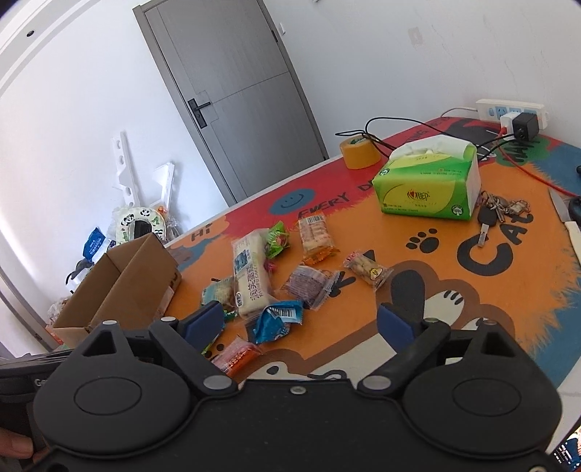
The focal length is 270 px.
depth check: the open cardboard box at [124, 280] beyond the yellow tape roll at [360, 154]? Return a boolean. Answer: False
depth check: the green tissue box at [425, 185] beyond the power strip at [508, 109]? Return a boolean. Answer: False
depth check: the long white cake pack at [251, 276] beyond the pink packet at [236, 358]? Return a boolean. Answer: True
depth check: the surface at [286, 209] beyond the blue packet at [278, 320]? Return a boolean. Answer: True
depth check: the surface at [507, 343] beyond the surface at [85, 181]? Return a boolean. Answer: False
